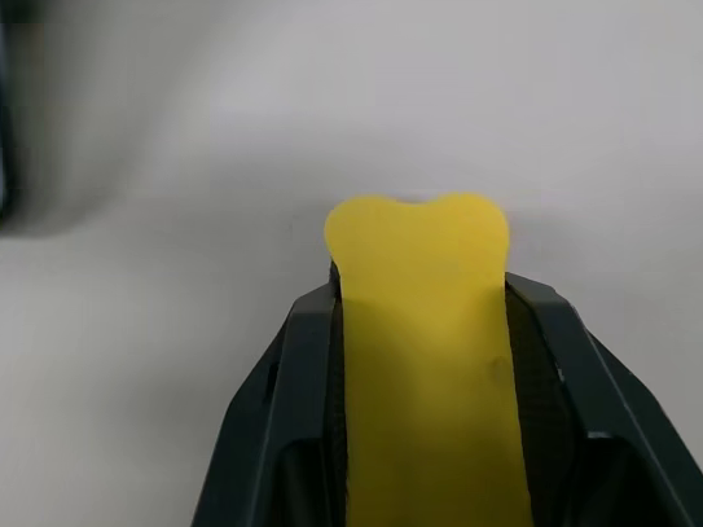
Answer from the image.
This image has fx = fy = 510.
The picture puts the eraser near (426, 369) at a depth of 8 cm.
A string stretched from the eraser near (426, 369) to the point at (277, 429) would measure 3 cm.
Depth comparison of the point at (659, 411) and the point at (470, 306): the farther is the point at (470, 306).
